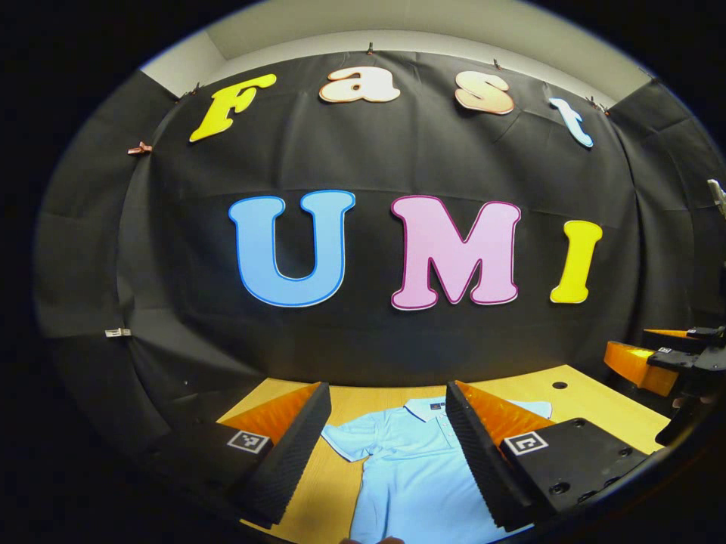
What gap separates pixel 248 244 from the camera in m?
0.580

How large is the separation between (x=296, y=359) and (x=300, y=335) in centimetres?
10.9

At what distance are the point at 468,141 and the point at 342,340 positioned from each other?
0.708m

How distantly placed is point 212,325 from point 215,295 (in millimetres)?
110

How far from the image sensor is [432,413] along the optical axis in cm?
53.0

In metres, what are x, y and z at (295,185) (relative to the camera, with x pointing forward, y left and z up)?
(0.563, 0.175, 0.243)

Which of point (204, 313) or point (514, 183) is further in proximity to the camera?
point (204, 313)

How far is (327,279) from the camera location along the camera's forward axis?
58.4cm

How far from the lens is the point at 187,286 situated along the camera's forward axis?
601mm

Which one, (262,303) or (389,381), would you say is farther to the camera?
(389,381)

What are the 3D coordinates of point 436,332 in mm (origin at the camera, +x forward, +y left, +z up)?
(608, -191, -181)

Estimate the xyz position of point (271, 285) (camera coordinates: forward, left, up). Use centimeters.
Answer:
(59.0, 23.2, -3.6)

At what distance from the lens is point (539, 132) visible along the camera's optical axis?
1.666 feet

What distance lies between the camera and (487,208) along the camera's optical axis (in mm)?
549

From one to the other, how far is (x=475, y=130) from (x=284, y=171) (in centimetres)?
53.6

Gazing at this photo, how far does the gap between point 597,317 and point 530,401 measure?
46.4cm

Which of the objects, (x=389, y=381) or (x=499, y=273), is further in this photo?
(x=389, y=381)

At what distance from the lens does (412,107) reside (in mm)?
530

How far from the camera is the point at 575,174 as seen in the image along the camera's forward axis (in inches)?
20.21

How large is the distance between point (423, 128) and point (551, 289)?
2.110 feet

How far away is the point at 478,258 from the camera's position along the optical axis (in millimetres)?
564
